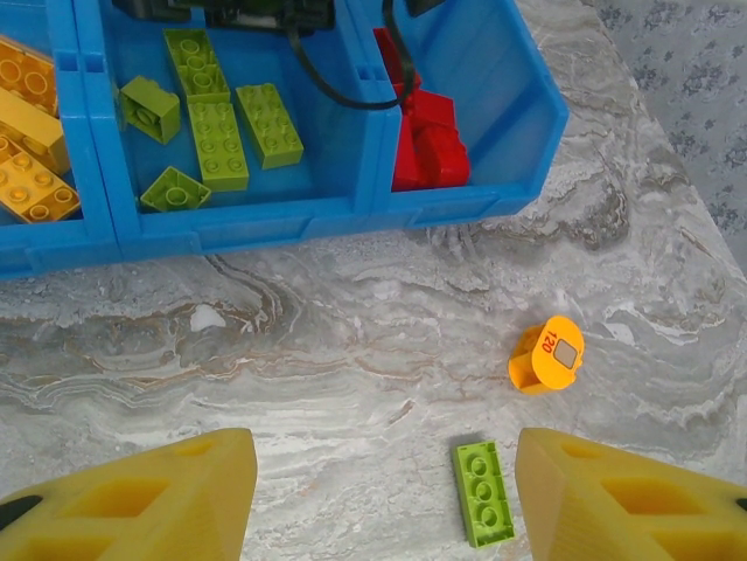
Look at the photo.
Up or down in image to aim the gripper at the small green brick at (148,108) - up
offset from gripper axis to the yellow brick at (27,125) - left by 8.4 inches / up by 1.5 inches
end effector lateral offset to the small green brick at (148,108) - left by 6.2 inches
